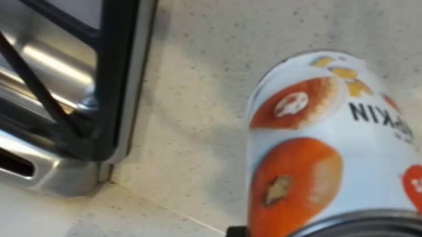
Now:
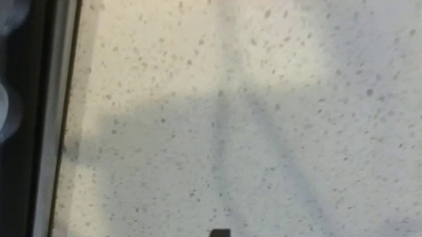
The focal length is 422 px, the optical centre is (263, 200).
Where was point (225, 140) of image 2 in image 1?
out of view
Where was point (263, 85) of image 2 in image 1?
out of view
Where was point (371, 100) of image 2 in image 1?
out of view
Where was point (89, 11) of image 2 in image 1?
out of view
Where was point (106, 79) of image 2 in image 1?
out of view
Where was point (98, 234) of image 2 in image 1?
[194, 48]
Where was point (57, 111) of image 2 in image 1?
out of view
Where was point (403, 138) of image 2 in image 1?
out of view
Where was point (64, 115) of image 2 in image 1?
out of view
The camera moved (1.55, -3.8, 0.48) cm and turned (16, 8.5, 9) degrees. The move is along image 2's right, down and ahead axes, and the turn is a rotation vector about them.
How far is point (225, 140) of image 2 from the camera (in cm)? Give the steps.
Match in image 1: out of view, so can't triangulate
Depth by eye ≈ 28.7 cm
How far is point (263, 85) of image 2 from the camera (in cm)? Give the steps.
Match in image 1: out of view, so can't triangulate
Depth by eye ≈ 26.8 cm
